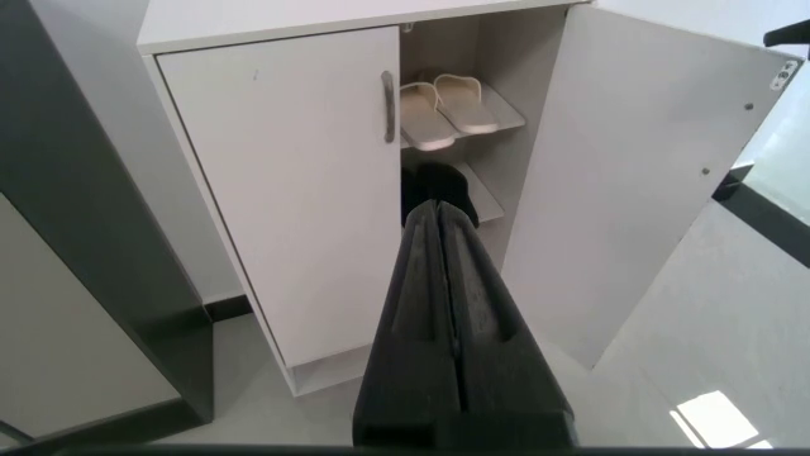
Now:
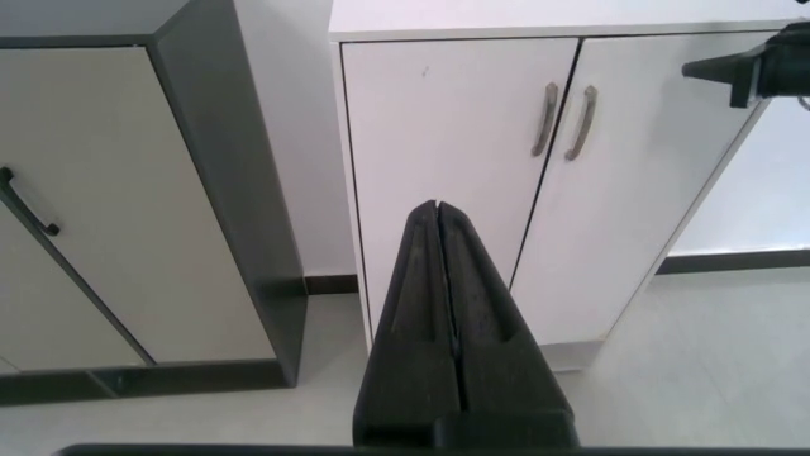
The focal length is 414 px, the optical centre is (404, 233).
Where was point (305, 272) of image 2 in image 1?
[204, 300]
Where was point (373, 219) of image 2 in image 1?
[245, 232]
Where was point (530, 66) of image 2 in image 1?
[360, 57]
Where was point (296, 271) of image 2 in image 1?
[193, 301]
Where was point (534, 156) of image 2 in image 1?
[388, 142]
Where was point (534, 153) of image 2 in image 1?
[388, 140]
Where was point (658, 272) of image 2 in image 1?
hidden
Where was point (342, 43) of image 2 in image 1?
[156, 55]
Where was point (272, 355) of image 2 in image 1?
[176, 394]
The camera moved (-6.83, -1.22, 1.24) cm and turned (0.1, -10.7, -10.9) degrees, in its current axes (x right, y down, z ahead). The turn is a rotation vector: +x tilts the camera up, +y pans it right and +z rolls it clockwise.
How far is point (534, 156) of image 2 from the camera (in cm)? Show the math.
Match in image 1: (388, 142)
Lens distortion: small
Without the rotation = (388, 142) rotated by (-0.1, 10.7, 10.9) degrees = (483, 147)
Shift in x = 483 - 534 = -51 px
Pixels from centre = 483 - 404 = 79 px
Depth = (focal length × move right - pixels from centre × move ahead) / shift = (414 × (-6.83) - 79 × 1.24) / (-51) = (-2827.62 - 97.96) / (-51) = -2925.58 / (-51) = 57.4 cm
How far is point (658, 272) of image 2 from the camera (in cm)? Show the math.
Match in image 1: hidden, so can't triangulate
Depth ≈ 123.9 cm
